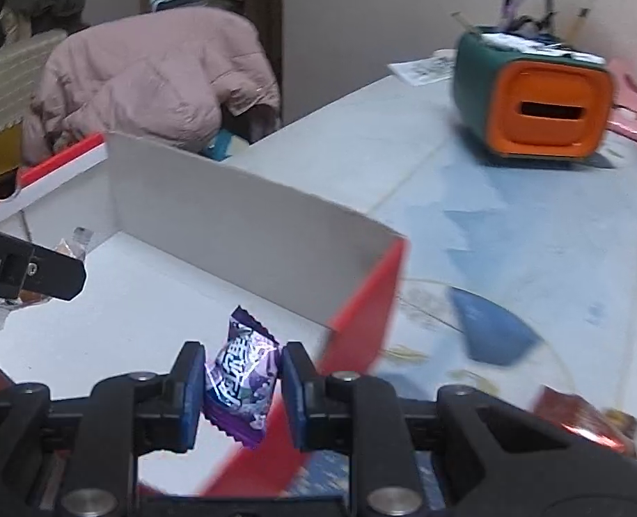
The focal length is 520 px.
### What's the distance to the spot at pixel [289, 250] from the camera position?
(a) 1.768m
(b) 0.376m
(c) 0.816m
b

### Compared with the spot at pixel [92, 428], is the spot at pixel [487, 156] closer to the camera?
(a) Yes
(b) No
b

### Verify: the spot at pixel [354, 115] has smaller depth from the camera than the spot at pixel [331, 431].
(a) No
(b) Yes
a

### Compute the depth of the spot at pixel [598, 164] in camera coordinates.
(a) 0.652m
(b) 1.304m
a

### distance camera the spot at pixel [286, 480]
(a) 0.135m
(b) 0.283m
b

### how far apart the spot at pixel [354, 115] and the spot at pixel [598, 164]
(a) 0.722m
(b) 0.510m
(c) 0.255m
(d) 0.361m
d

